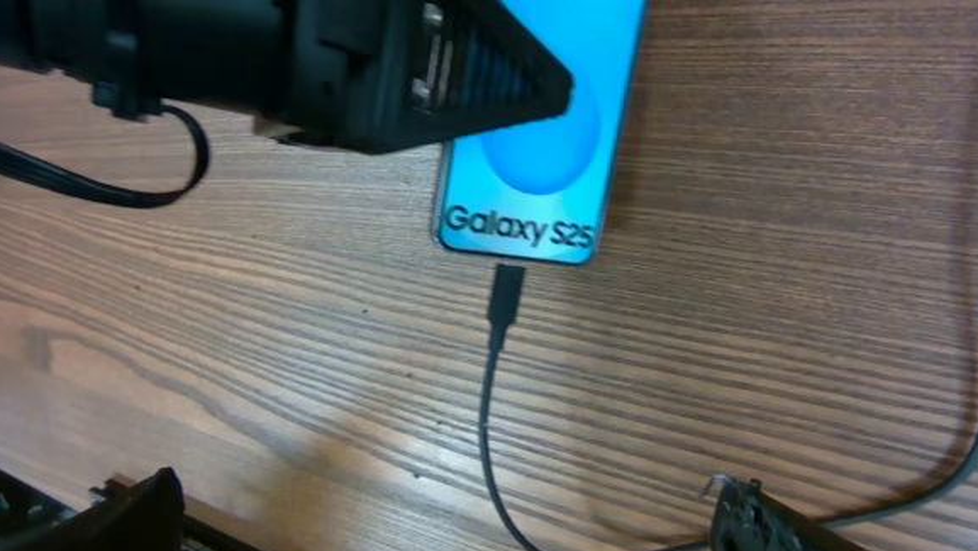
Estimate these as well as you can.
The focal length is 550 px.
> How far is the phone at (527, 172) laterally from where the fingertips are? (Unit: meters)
About 0.029 meters to the right.
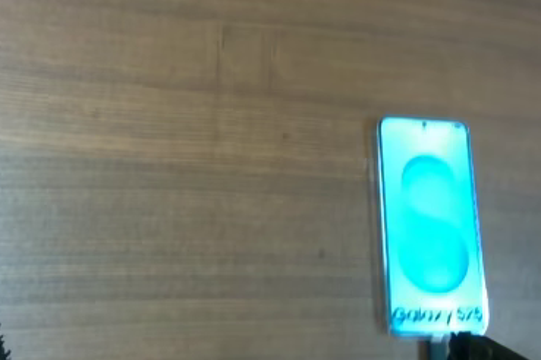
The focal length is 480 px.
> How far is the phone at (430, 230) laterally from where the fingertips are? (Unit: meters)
About 0.130 meters to the right.
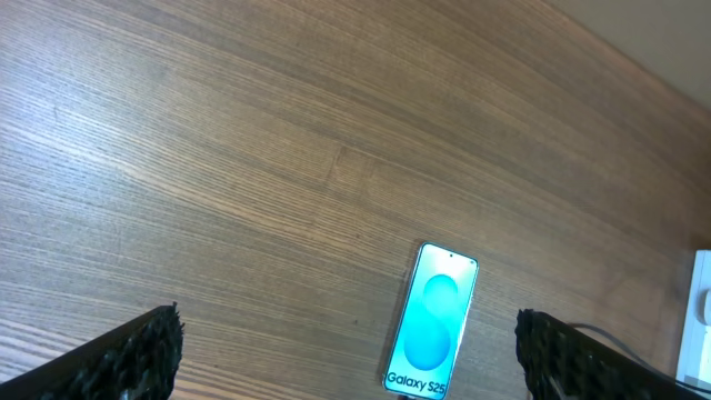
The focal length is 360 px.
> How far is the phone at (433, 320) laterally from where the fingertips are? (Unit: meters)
About 0.078 meters to the right.
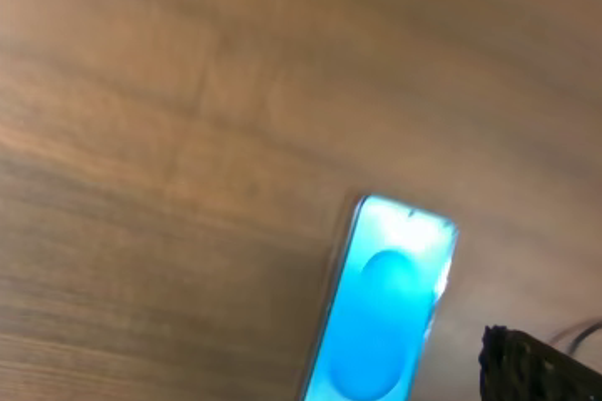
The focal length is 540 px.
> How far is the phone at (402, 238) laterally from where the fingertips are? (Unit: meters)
About 0.100 meters to the right.
